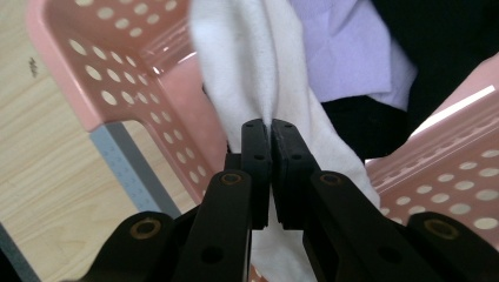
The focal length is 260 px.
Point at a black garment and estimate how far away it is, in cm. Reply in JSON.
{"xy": [370, 122], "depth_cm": 18.1}
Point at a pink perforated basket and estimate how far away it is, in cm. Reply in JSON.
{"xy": [113, 46], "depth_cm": 16.4}
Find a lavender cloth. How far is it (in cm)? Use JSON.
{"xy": [359, 65], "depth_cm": 17.0}
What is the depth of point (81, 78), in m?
0.122
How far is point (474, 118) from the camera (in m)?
0.180
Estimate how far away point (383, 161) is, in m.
0.189
